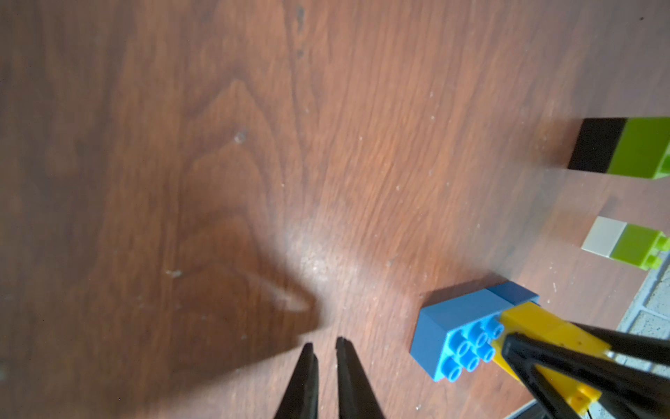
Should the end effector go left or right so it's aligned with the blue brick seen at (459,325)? Right
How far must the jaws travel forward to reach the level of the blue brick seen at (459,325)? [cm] 2.4 centimeters
